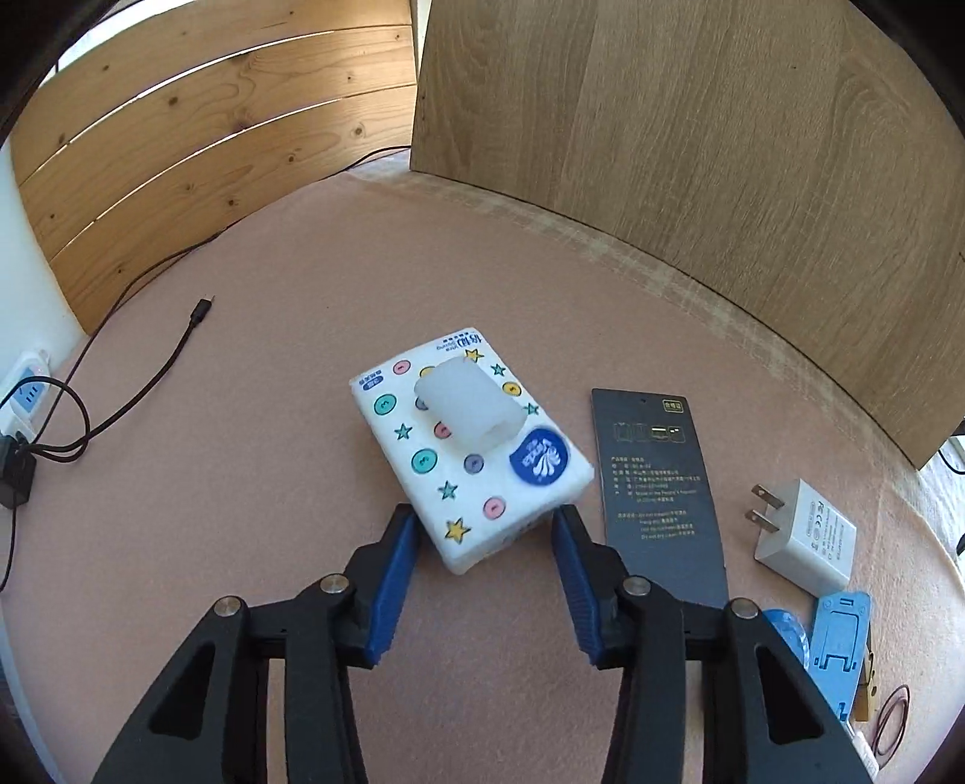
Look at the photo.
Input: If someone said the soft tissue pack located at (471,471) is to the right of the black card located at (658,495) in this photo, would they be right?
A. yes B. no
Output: B
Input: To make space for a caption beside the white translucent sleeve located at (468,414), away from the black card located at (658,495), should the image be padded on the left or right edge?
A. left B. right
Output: A
